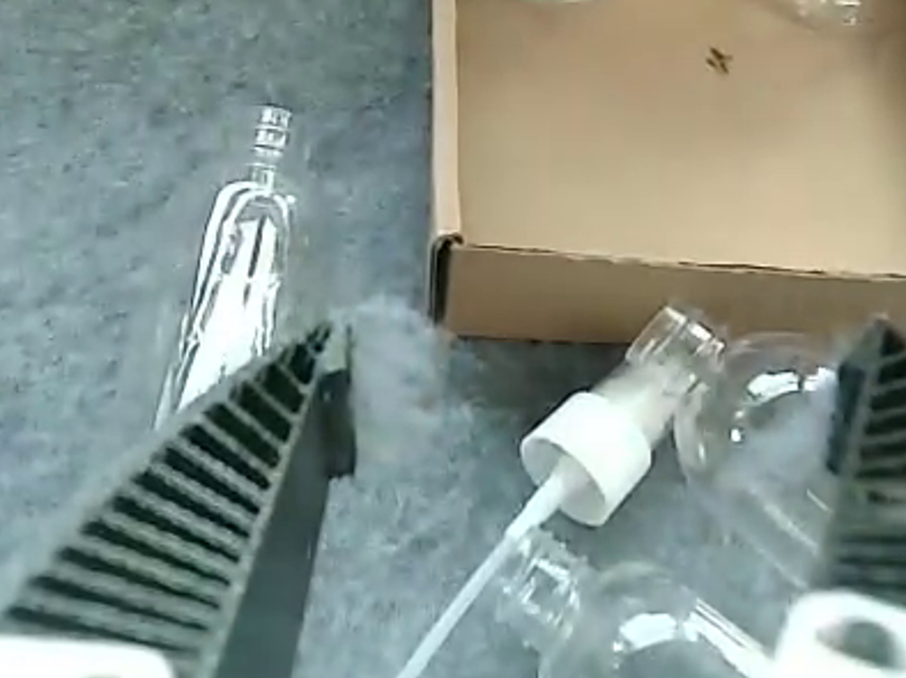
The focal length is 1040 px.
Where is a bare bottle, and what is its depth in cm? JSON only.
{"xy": [231, 297], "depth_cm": 25.2}
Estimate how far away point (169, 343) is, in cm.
24.4
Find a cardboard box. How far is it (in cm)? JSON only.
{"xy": [449, 54], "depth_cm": 24.4}
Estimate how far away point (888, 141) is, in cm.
28.1
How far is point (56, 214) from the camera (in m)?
0.264
